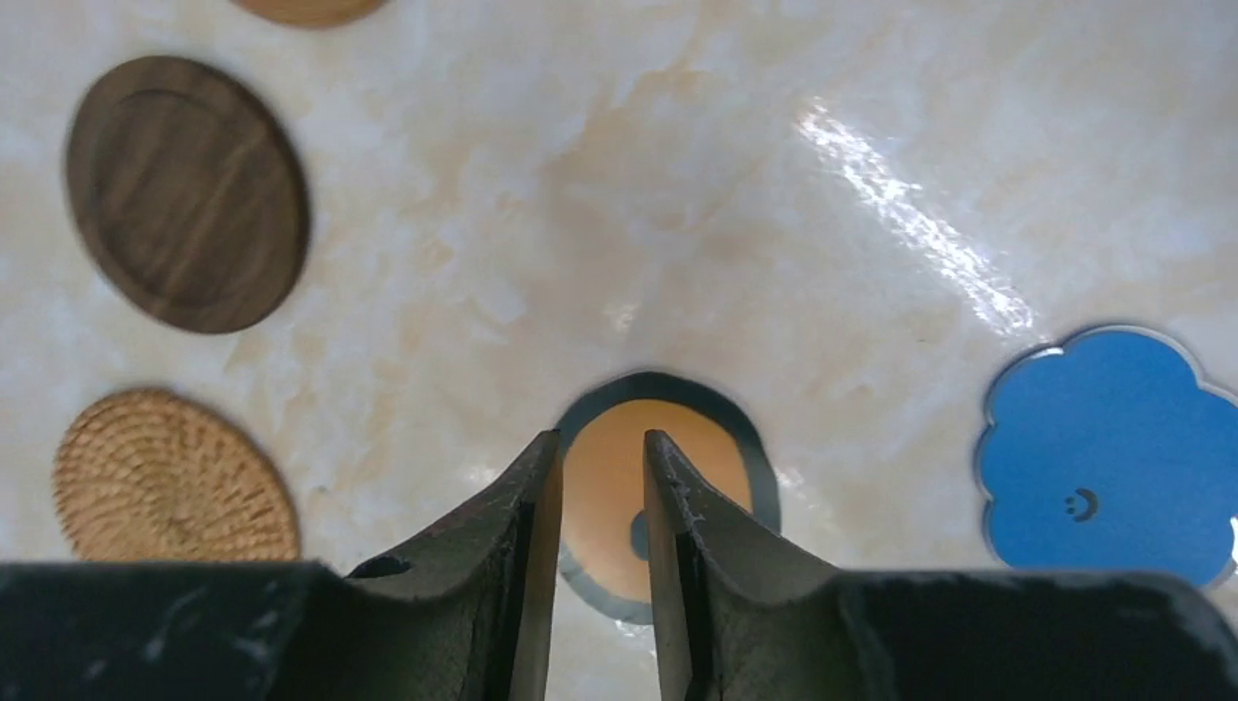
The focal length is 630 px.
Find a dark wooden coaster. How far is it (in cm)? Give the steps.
Pixel: (187, 183)
Edges: (114, 68), (259, 318)
Size in the image = sqrt((259 - 114)**2 + (318 - 68)**2) = 289 px
True size ~ 9.0 cm
Distance = focal length * true size / size in the image = 630 * 9.0 / 289 = 19.6 cm
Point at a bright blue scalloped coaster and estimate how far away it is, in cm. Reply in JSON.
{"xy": [1107, 456], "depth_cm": 18.0}
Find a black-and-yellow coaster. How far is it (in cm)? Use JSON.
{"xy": [647, 400], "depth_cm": 20.3}
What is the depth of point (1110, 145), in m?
0.16
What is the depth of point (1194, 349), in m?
0.17
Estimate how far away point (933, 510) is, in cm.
19.5
